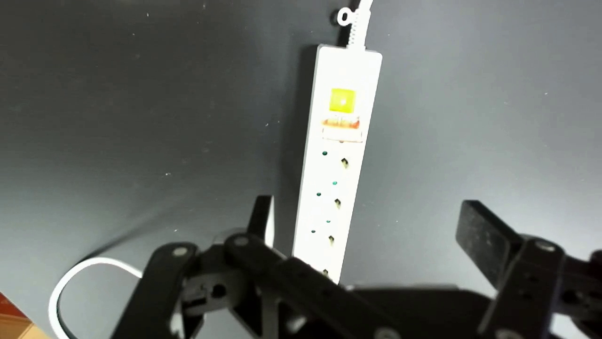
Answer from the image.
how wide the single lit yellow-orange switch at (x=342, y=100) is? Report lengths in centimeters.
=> ~2.0 centimeters
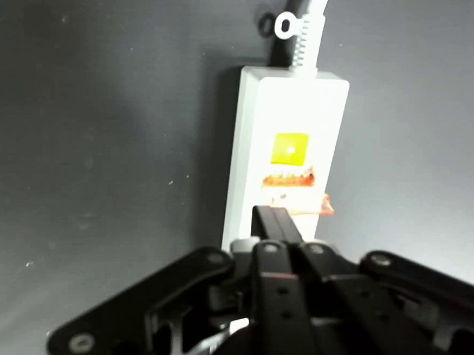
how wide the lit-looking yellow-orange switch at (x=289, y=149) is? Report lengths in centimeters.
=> ~2.0 centimeters
